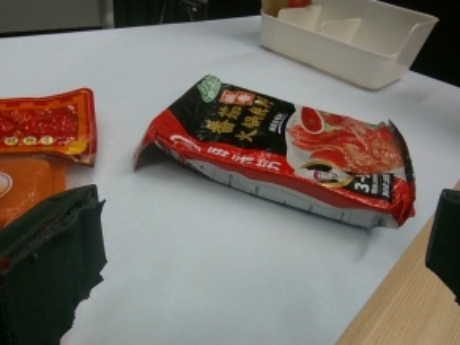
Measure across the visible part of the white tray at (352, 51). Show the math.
Actual size ≈ 22.9 cm
Edge pixels: (262, 17), (415, 55)
Size in pixels = √((415 - 262)² + (55 - 17)²) = 158 px
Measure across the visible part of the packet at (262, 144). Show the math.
Actual size ≈ 19.1 cm
Edge pixels: (155, 118), (413, 183)
Size in pixels = √((413 - 155)² + (183 - 118)²) = 266 px
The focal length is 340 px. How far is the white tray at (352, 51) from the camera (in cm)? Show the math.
Distance = focal length · actual size / size in pixels = 340 · 22.9 / 158 = 49.3 cm
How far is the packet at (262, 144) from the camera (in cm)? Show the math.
Distance = focal length · actual size / size in pixels = 340 · 19.1 / 266 = 24.4 cm
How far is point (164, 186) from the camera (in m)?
0.249
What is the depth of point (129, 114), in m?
0.323
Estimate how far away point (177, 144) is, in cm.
24.4
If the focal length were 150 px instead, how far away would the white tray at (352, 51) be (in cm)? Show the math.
Distance = focal length · actual size / size in pixels = 150 · 22.9 / 158 = 21.7 cm
